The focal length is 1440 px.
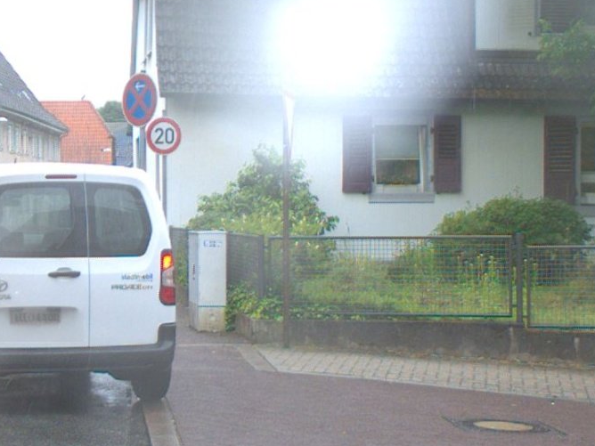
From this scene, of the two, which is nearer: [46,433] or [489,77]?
[46,433]

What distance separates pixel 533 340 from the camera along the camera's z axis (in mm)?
14983

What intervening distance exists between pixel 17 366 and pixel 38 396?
265 mm

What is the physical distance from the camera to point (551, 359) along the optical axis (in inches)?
590

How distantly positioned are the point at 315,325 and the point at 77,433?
5.28m

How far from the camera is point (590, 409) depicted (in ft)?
40.6

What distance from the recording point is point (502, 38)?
2587 cm

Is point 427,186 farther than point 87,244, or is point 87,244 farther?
point 427,186

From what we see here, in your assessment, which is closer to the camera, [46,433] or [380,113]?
[46,433]

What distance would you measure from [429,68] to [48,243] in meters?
15.7

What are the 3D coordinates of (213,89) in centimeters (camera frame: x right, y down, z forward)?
(-142, -215, 2431)

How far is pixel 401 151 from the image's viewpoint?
1002 inches

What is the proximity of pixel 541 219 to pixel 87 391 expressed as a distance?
13013 millimetres

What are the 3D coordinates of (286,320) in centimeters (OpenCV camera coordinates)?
(-12, 98, 1534)

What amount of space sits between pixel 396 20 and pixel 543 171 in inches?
142

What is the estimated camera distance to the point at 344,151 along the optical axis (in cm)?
2497

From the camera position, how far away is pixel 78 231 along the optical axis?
34.3 ft

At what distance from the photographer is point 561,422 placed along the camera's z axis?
1121 centimetres

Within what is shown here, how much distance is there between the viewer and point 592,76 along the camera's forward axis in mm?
25754

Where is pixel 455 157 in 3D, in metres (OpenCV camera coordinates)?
(2.69, -1.09, 25.24)

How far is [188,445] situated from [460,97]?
53.3 feet

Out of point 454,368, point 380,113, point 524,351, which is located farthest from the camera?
point 380,113

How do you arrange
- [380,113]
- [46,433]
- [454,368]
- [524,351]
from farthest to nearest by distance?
[380,113] > [524,351] > [454,368] > [46,433]
